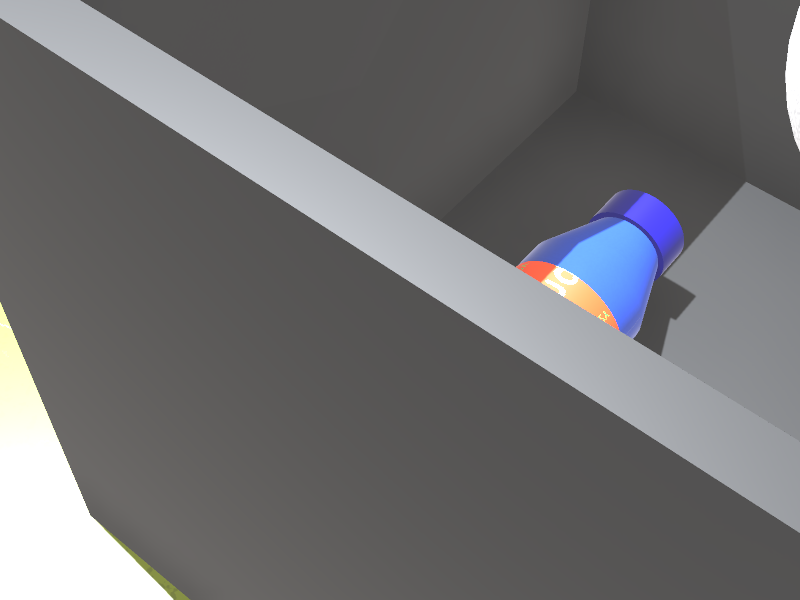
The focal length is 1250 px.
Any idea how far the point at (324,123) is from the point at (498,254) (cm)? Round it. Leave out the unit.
11
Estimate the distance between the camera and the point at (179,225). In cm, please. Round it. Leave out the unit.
20
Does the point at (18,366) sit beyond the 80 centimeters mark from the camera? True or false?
false
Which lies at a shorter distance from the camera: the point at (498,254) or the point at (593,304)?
point at (593,304)
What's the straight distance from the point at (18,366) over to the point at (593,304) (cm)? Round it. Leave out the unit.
19
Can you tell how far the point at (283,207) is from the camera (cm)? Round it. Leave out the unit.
17
